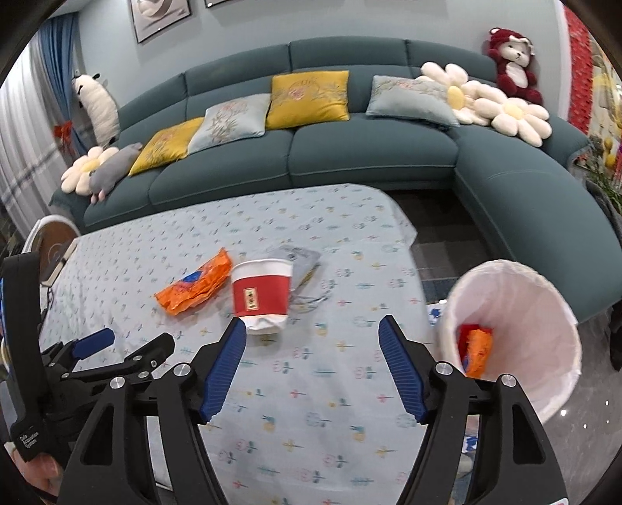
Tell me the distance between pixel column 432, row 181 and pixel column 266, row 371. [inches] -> ~37.6 inches
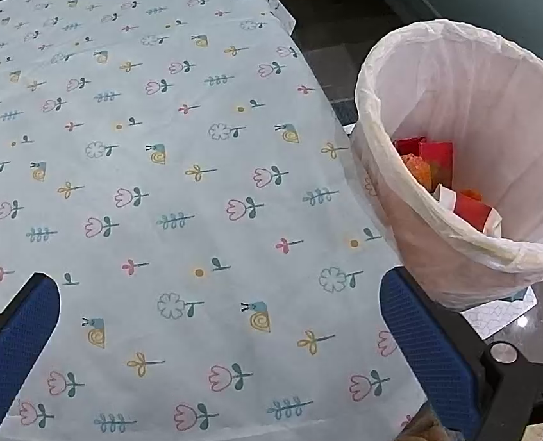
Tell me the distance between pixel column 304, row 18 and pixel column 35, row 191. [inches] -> ~39.6 inches
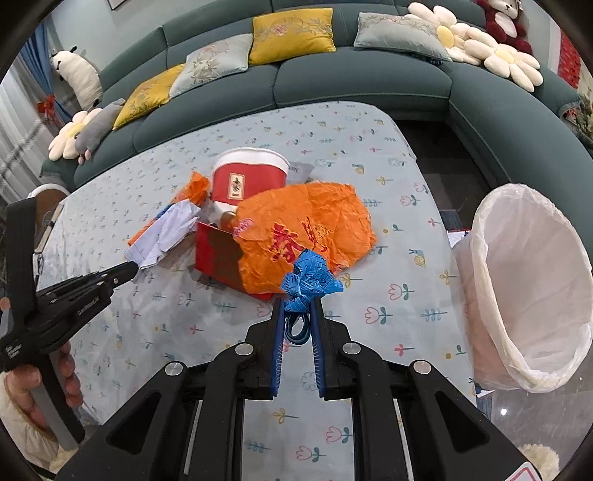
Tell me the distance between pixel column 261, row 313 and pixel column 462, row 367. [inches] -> ~7.5 inches
